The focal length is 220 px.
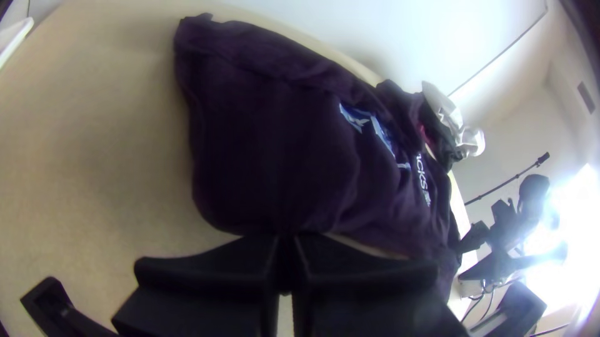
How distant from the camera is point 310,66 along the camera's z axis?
0.296 m

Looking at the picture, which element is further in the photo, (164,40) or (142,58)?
(164,40)

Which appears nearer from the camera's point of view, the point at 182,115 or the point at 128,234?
the point at 128,234

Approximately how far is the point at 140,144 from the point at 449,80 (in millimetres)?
1229

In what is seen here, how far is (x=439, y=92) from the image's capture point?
540 mm

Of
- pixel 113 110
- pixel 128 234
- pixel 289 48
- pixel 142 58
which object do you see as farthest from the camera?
pixel 289 48

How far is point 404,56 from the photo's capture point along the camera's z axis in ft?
2.181

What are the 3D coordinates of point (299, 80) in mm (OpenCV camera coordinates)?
(19, -124, 273)

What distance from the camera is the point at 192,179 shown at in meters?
0.164

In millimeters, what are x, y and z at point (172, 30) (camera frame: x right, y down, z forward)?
(-164, -207, 232)

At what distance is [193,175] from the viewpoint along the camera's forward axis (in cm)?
16.5

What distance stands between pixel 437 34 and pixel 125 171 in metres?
0.980

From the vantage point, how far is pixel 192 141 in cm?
17.8

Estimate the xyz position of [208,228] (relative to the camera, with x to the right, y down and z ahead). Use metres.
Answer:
(-0.060, 0.043, 0.157)

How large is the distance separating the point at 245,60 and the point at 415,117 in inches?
15.45

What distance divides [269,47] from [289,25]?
37.3cm

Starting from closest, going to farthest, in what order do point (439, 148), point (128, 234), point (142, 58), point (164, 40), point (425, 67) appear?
1. point (128, 234)
2. point (142, 58)
3. point (164, 40)
4. point (439, 148)
5. point (425, 67)

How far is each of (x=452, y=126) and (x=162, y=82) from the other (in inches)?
29.43

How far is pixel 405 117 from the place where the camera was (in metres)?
0.397

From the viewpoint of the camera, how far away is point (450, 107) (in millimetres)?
497

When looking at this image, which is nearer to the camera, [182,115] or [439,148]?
[182,115]

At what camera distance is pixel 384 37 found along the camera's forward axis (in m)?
0.585

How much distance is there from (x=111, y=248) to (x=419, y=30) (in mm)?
945
